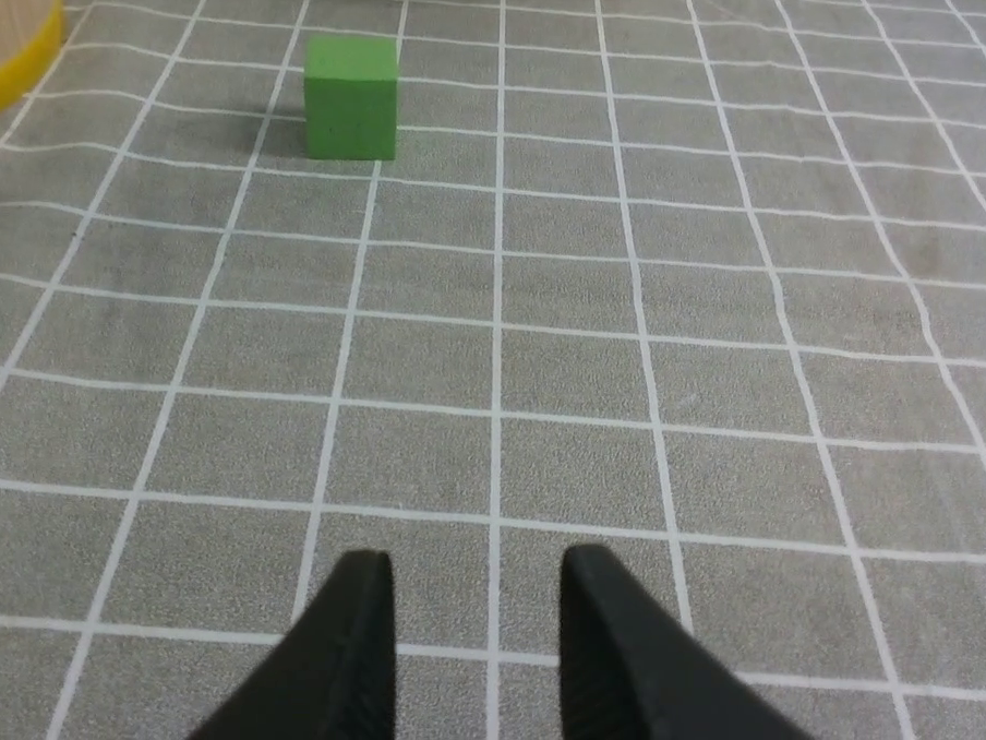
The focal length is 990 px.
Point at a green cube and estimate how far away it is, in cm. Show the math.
Pixel: (353, 70)
Edge pixels: (349, 159), (351, 36)
Size in pixels = sqrt((351 - 349)**2 + (159 - 36)**2) = 123 px
True size ~ 4.7 cm
Distance from the camera = focal length * true size / size in pixels = 990 * 4.7 / 123 = 37.8 cm
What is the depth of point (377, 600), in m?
0.10
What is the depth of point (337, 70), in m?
0.36
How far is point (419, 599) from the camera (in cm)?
24.4
